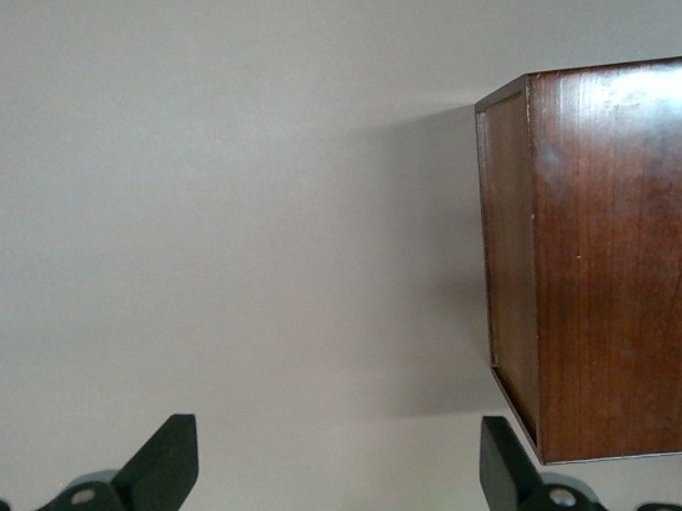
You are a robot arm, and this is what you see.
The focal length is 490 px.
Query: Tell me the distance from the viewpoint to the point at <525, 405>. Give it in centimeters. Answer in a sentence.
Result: The z-distance from the camera to the point at <525, 405> is 47.4 cm.
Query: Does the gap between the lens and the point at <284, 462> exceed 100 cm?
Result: nope
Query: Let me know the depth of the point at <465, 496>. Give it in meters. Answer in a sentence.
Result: The point at <465, 496> is at a depth of 0.675 m.
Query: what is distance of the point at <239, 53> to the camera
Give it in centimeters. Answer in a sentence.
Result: From the lens, the point at <239, 53> is about 58.8 cm away.
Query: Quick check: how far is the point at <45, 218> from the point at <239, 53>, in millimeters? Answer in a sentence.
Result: The point at <45, 218> and the point at <239, 53> sit about 330 mm from each other.
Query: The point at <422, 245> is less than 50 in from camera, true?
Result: yep
